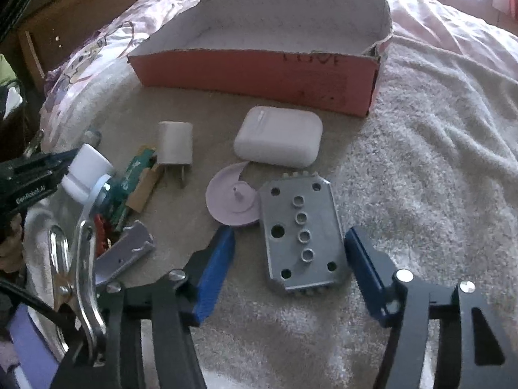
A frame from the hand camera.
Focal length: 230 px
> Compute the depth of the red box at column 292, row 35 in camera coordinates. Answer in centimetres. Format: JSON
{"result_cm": 25.3}
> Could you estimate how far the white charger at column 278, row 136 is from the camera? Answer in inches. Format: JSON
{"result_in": 5.5}
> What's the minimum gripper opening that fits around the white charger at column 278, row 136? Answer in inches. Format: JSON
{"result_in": 2.1}
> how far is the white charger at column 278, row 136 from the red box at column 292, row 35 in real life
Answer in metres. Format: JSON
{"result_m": 0.190}
